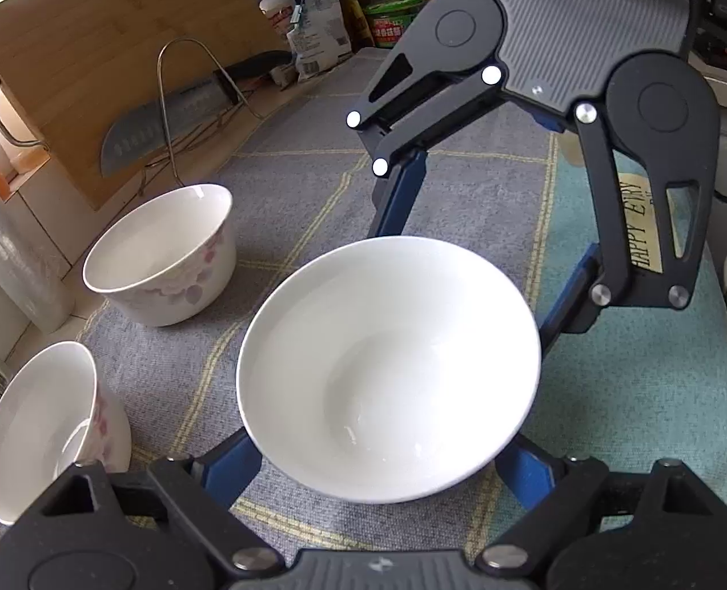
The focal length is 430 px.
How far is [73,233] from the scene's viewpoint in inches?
14.79

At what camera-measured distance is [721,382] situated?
153 mm

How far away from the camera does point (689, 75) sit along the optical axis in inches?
3.69

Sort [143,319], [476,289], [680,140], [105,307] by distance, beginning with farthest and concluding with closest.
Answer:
[105,307] → [143,319] → [476,289] → [680,140]

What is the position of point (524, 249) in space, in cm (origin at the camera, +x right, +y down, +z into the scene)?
(9.7, -2.9, 24.5)

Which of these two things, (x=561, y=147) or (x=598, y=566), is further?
(x=561, y=147)

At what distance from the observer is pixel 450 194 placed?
0.30 meters

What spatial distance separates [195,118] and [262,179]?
12.0cm

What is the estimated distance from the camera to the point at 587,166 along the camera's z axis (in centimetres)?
12.4

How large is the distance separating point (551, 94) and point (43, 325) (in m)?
0.40

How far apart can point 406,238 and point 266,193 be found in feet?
0.72

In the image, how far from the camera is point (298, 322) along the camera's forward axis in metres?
0.17

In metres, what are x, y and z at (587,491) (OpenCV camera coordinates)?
(0.049, 0.042, 0.077)

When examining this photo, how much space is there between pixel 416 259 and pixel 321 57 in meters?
0.54

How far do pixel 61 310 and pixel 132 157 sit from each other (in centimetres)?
15.2

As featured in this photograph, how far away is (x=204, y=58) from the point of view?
0.40m

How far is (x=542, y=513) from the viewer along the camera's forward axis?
6.8cm

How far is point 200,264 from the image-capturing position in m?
0.23

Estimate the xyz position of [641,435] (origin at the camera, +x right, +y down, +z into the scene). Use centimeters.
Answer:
(12.2, 6.0, 15.1)

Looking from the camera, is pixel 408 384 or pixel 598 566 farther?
pixel 408 384

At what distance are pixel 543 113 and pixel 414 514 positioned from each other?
0.522ft

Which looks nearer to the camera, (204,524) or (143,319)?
(204,524)

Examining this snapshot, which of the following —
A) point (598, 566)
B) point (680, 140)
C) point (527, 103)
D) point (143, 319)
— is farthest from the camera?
point (143, 319)
